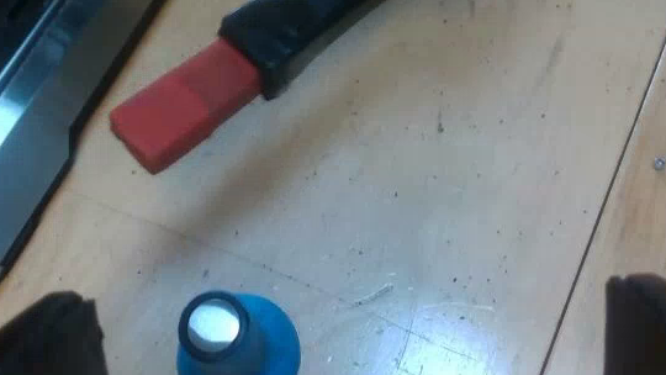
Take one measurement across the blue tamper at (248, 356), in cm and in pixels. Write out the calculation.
Physical size ≈ 5.1 cm
Endpoints: (176, 354), (299, 359)
Size in pixels = √((299 − 176)² + (359 − 354)²) = 123 px
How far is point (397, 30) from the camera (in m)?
0.381
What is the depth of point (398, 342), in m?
0.318
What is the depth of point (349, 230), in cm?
33.9
